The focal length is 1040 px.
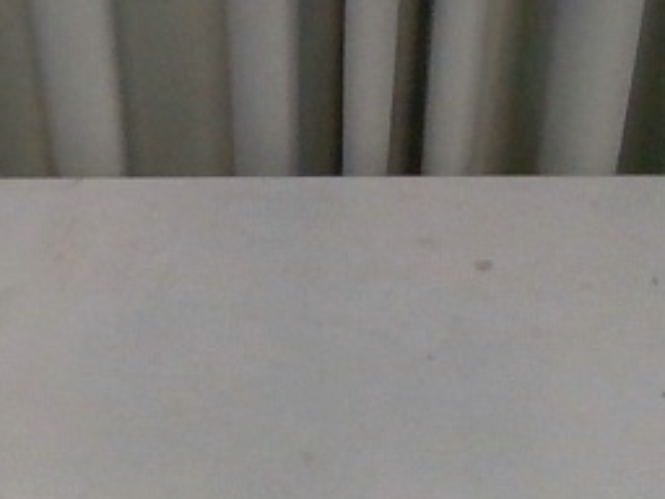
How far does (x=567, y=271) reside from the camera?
19.07 inches

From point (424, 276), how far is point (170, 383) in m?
0.137

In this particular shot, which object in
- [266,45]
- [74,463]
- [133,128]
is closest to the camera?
[74,463]

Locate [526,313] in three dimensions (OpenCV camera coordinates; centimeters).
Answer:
(8.2, 2.8, 44.9)

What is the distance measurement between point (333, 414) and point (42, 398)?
111 millimetres

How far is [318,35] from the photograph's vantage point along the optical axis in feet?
1.844

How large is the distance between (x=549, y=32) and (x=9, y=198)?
0.301 meters

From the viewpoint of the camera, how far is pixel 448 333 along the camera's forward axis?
433 mm

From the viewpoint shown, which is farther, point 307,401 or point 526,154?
point 526,154

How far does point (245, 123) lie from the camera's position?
1.910 ft

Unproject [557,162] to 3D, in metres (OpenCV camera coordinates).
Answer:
(0.123, -0.047, 0.580)

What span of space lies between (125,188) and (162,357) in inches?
6.78

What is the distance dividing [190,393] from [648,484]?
167mm

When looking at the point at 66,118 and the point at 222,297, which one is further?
the point at 66,118

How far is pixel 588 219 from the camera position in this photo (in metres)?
0.534

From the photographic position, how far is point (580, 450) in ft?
1.208

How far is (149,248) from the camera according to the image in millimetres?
498

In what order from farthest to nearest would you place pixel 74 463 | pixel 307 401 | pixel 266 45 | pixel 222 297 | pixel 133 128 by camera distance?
pixel 133 128 → pixel 266 45 → pixel 222 297 → pixel 307 401 → pixel 74 463

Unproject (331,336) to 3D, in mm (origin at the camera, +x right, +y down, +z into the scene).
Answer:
(-1, 36, 429)

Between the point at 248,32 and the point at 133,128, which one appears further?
the point at 133,128

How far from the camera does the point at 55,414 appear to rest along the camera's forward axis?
1.246 ft

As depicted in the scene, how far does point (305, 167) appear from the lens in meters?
0.600

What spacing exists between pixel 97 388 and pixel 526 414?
0.163 metres
